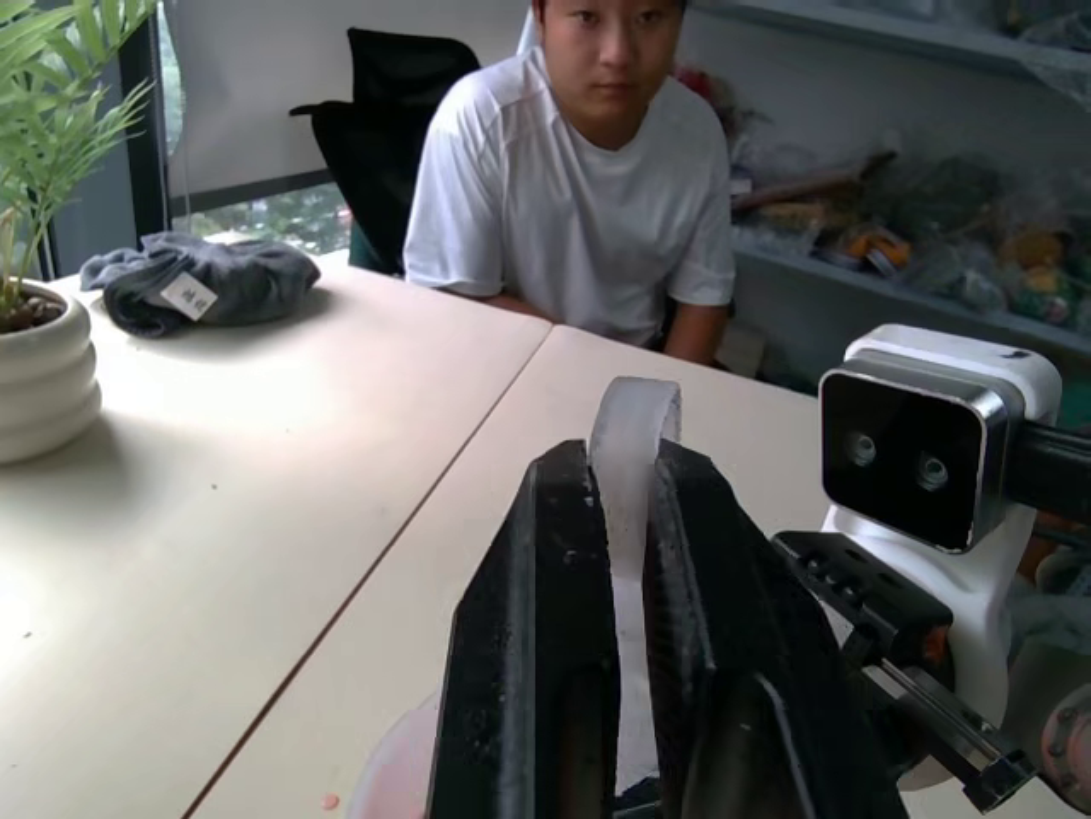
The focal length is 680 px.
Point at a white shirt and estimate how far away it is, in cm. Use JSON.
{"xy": [542, 217], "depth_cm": 90.1}
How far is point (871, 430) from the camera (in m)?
0.15
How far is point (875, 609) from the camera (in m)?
0.14
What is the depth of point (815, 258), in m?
1.45
